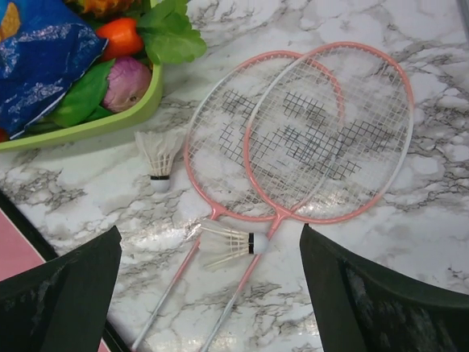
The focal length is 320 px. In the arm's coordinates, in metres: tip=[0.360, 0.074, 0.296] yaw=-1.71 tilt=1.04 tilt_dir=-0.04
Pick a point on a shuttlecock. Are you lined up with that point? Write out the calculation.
Shuttlecock: pixel (159, 148)
Where the gripper would land if it went straight down: (250, 242)
Gap right in the picture ~ -0.113 m
Gap up in the picture ~ 0.122 m
Picture right, in the arm's axes = (cos(yaw), sin(yaw)) = (cos(-1.71), sin(-1.71)) = (-0.139, -0.990)
Picture up, in the arm's axes = (-sin(yaw), cos(yaw)) = (0.990, -0.139)
Move = gap right * picture right + gap up * picture up = -0.113 * (-0.139, -0.990) + 0.122 * (0.990, -0.139) = (0.136, 0.095) m
New position = tip + move = (0.360, 0.074) + (0.136, 0.095) = (0.496, 0.169) m
Distance to move = sqrt(0.136**2 + 0.095**2) = 0.166 m
Lined up (within 0.02 m)? 0.166 >= 0.02, so no
